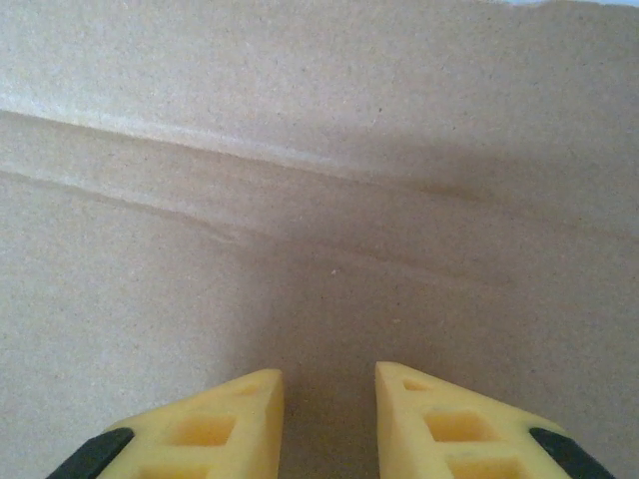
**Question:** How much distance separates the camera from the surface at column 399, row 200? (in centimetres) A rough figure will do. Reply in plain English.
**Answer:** The surface at column 399, row 200 sits 10cm from the camera.

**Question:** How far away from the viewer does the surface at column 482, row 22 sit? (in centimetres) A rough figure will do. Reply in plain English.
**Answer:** Seen from the camera, the surface at column 482, row 22 lies at a depth of 10cm.

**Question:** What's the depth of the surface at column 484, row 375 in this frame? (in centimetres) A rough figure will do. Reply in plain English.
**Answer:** The depth of the surface at column 484, row 375 is 9cm.

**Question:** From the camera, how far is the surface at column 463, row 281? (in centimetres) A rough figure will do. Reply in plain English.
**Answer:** The distance between the lens and the surface at column 463, row 281 is 9cm.

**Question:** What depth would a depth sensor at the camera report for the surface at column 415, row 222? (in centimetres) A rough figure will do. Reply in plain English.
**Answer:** From the viewpoint of this photo, the surface at column 415, row 222 is 10cm away.

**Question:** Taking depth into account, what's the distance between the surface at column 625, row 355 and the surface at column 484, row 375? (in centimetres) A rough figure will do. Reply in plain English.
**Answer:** The surface at column 484, row 375 lies at a distance from the surface at column 625, row 355 of about 3cm.

